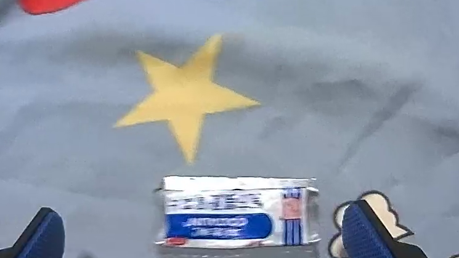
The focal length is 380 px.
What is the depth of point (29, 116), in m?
0.152
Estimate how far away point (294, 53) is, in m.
0.157
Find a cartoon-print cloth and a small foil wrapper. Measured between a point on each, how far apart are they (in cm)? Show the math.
Cartoon-print cloth: pixel (260, 13), depth: about 16.7 cm
Small foil wrapper: pixel (216, 218), depth: about 12.5 cm
Offset across the image: about 8.3 cm
Depth offset = 16.7 - 12.5 = 4.2 cm
Total distance = sqrt(offset across the image^2 + depth offset^2) = sqrt(8.3^2 + 4.2^2) = 9.3 cm
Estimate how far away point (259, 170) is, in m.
0.141
